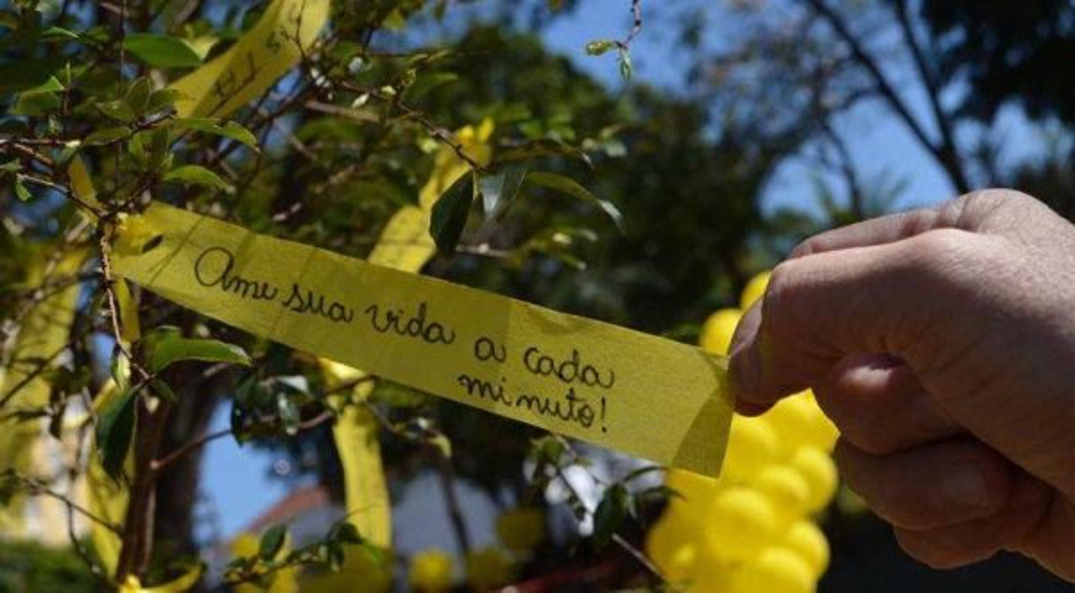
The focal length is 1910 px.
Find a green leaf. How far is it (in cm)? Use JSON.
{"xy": [194, 352], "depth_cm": 48.7}
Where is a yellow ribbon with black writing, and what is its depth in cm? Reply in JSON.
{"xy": [447, 337], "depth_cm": 49.0}
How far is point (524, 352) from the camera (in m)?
0.485
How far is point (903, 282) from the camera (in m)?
0.419
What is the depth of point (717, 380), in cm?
47.7
